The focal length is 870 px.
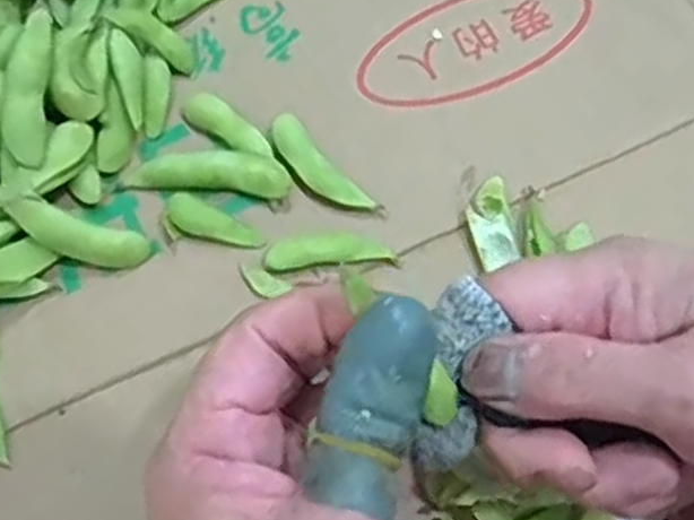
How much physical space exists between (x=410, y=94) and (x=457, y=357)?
0.427 ft

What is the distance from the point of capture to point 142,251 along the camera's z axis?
0.298 meters

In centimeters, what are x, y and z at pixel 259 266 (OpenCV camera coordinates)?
(-3.0, 0.2, 29.8)

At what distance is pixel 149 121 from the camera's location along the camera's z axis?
0.319m

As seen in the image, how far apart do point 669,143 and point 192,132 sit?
0.176m

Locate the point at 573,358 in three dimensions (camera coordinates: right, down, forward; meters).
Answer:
(0.056, 0.024, 0.215)

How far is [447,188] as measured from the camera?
12.36 inches

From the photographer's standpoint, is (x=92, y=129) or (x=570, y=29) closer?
(x=92, y=129)

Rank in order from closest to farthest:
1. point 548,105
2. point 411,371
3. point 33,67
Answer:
point 411,371
point 33,67
point 548,105

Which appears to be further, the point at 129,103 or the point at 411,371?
the point at 129,103

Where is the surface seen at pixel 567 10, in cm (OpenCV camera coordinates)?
(8.5, -9.6, 34.3)

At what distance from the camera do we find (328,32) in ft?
1.107

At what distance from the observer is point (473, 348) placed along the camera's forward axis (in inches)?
9.07

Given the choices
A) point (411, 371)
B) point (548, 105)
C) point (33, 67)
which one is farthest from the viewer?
point (548, 105)

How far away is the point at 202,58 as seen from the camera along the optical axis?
1.086 feet

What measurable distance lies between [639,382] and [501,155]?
132mm

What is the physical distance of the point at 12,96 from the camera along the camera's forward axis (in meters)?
0.290

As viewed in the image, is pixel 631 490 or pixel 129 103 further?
pixel 129 103

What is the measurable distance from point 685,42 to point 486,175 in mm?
100

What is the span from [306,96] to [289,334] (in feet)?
0.433

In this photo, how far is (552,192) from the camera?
0.316 metres

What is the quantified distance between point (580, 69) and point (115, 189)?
0.179m

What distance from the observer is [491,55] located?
0.337 metres
